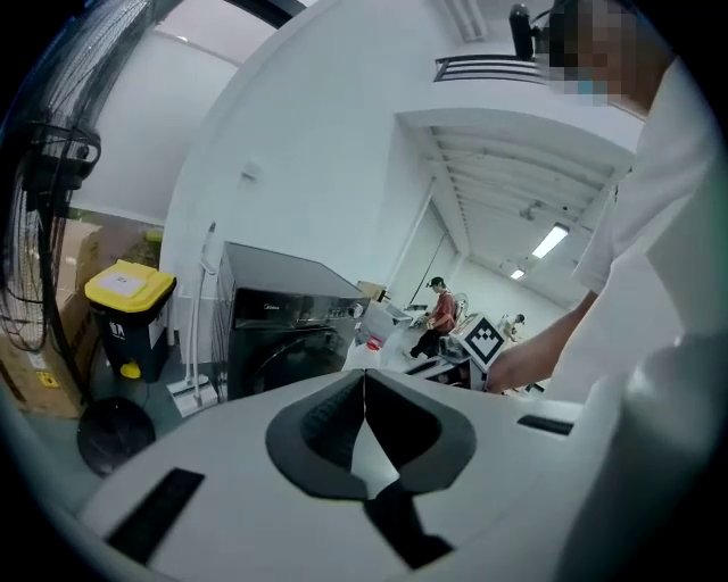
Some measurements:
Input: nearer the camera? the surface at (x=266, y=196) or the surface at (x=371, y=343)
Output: Closer: the surface at (x=266, y=196)
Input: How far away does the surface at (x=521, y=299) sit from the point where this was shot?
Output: The surface at (x=521, y=299) sits about 12.4 ft away.
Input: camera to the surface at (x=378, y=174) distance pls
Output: 4.5 ft or so.
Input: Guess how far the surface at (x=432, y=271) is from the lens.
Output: It's 12.6 ft away.
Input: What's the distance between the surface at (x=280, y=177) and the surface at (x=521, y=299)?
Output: ~19.0 ft
